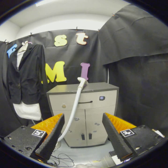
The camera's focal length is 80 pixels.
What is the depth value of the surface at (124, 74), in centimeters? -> 72.1
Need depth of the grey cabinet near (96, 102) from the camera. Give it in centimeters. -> 52.0
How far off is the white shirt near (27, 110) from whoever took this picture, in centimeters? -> 48.6
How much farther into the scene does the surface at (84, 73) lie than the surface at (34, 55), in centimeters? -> 54.3
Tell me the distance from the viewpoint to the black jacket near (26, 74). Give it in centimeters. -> 48.9
